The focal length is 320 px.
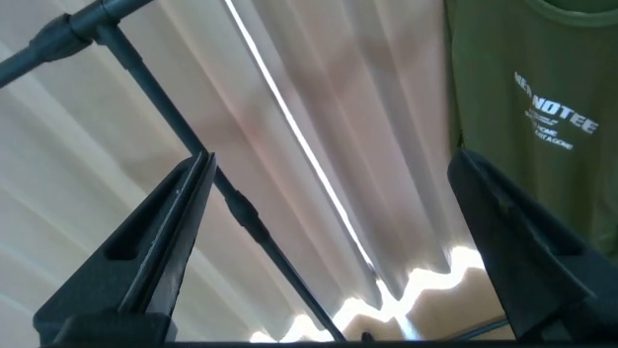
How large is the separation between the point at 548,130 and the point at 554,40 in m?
0.137

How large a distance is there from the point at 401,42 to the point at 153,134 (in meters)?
0.571

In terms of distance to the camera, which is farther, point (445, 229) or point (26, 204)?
point (445, 229)

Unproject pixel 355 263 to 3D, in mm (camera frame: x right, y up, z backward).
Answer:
(143, -274, -1003)

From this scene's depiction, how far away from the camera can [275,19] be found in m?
0.605

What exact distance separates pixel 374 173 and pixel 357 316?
23.41 inches

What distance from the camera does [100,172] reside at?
75.0cm

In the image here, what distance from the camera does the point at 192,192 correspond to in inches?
5.02

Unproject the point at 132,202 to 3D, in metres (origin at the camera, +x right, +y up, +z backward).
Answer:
(-0.439, -0.070, -0.804)

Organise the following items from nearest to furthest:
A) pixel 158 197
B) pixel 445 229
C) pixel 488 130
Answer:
1. pixel 158 197
2. pixel 488 130
3. pixel 445 229

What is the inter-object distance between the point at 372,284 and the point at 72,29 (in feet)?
3.303

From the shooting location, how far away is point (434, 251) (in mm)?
1021

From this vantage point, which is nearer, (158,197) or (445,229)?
(158,197)

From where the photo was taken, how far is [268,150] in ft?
2.579

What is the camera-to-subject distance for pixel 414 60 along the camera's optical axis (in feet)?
2.309

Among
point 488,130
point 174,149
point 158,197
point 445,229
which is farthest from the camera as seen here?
point 445,229

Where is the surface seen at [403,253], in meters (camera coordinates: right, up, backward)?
(0.300, -0.254, -1.043)

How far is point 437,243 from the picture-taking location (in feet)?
3.268

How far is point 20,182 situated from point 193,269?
1.561 ft

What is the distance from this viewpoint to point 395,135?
0.764 metres

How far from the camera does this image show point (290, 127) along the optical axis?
2.363 ft

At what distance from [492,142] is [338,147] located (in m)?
0.329

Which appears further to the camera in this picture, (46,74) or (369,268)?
(369,268)
